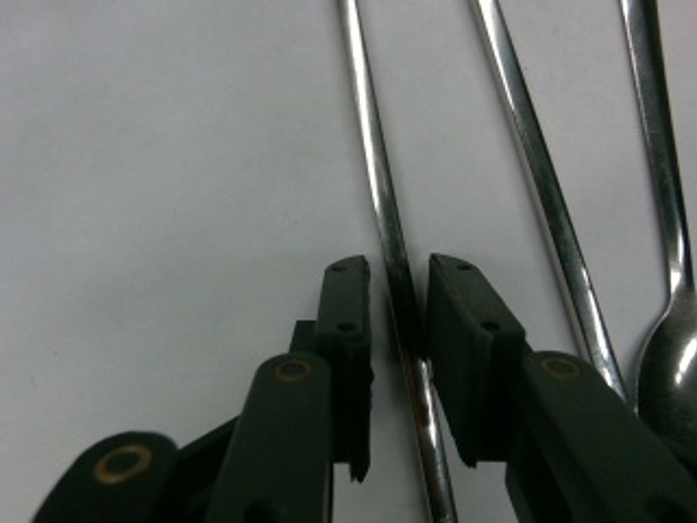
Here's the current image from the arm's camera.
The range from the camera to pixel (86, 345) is 11.2 cm.
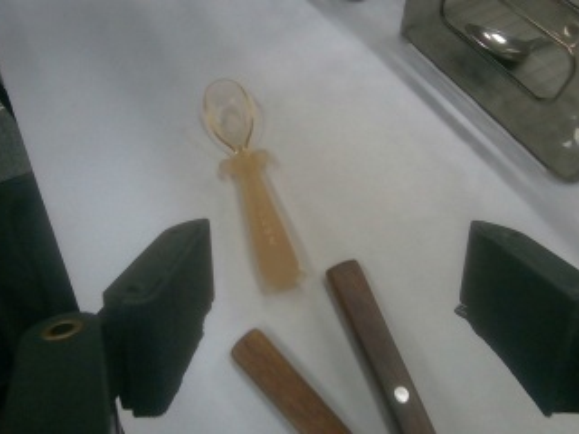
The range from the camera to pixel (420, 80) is 24.7 cm.
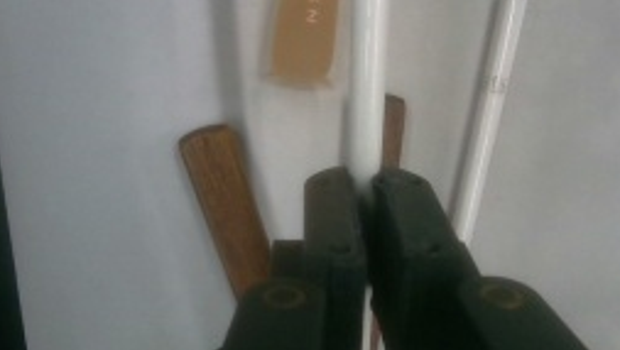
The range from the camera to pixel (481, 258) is 18.1 cm.
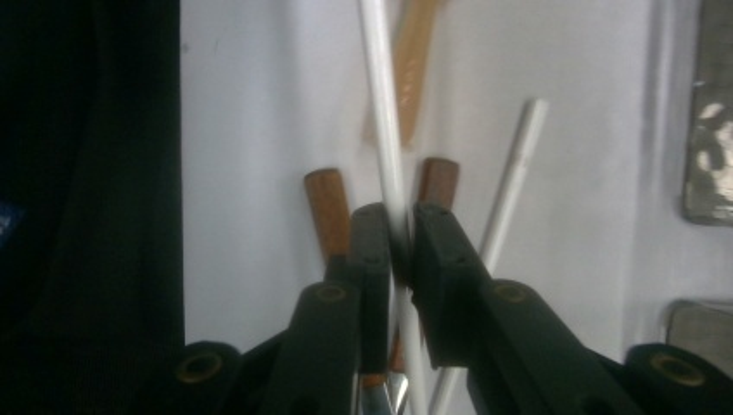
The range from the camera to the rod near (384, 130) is 8.8 cm.
